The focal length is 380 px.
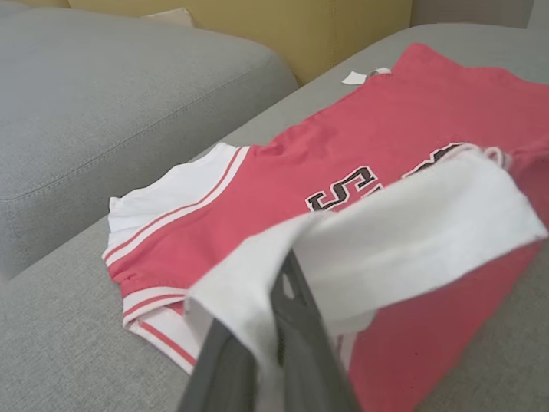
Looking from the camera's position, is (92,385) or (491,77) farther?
(491,77)

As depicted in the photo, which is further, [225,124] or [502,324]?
[225,124]

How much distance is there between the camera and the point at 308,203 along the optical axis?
27.9 centimetres

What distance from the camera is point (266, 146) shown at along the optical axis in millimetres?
337

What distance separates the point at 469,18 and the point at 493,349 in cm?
81.1

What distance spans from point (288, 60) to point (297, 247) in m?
0.708

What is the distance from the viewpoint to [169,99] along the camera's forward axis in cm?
56.4

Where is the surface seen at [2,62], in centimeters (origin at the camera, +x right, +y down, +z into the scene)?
(-54.9, -29.1, 73.7)

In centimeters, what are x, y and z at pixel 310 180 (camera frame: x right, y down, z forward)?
(2.8, -2.0, 30.1)

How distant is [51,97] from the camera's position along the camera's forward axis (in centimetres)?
56.7

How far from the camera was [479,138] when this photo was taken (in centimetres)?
31.7

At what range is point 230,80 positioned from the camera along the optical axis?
0.615m

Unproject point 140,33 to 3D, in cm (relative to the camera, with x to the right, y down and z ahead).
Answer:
(-27.9, -36.0, 78.0)

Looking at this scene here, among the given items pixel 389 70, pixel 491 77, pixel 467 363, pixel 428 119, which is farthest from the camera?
pixel 389 70

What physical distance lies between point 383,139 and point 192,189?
0.174 metres

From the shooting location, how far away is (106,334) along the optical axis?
0.226 m

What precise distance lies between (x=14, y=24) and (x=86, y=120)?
31.13 inches

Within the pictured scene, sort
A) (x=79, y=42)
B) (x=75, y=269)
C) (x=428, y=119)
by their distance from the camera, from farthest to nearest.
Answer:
(x=79, y=42)
(x=428, y=119)
(x=75, y=269)

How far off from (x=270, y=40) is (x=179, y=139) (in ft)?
1.082

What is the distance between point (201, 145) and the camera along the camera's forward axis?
0.580 meters

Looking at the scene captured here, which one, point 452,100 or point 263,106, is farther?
point 263,106

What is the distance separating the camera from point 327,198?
280 mm

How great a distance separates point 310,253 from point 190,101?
511 millimetres
